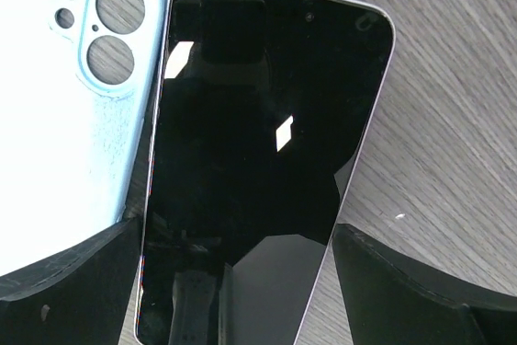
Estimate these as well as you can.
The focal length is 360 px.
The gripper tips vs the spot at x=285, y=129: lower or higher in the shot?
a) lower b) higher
a)
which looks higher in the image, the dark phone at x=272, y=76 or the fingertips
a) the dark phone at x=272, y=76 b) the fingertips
a)
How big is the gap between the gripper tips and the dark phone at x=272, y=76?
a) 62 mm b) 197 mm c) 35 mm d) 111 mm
a)
